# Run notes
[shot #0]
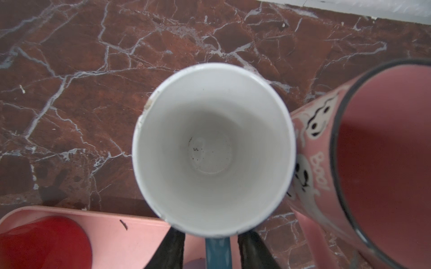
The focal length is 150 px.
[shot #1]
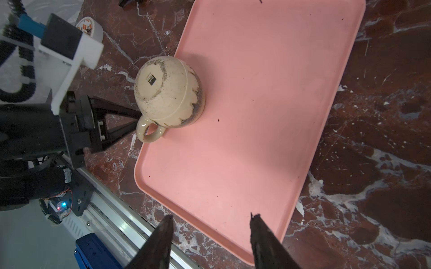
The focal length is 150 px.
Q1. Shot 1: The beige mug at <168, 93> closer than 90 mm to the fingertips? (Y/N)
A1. N

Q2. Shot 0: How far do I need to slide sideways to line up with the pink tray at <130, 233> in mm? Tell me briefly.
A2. 84 mm to the left to line up with the pink tray at <130, 233>.

